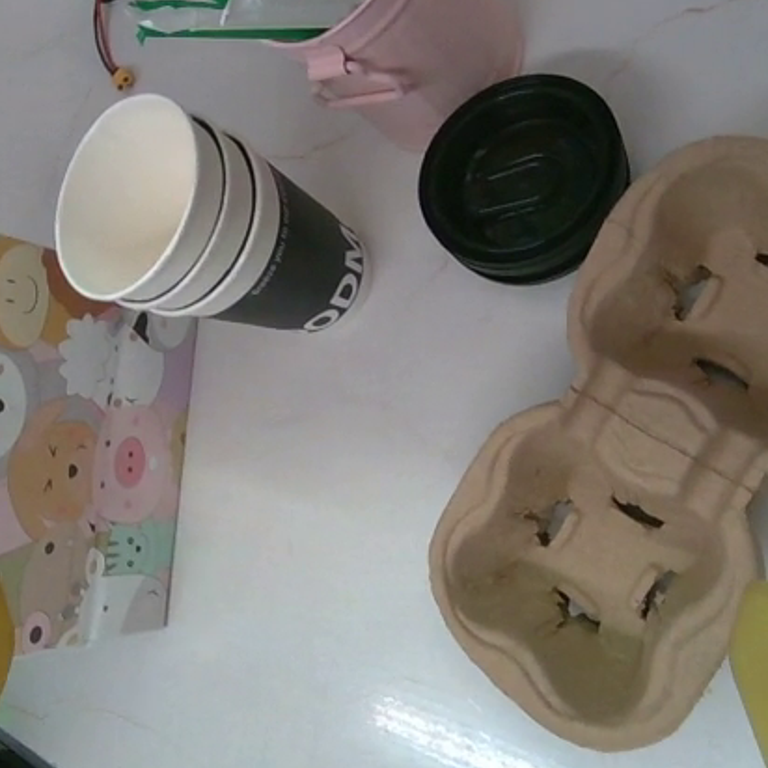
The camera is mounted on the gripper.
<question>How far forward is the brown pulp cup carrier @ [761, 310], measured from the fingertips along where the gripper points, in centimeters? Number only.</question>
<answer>18.5</answer>
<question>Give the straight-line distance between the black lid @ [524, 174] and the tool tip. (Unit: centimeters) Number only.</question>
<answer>27.4</answer>
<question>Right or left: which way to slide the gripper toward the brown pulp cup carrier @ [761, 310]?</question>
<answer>right</answer>
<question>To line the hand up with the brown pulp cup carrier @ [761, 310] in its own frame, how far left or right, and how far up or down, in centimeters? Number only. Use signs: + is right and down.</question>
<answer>[14.7, 3.7]</answer>
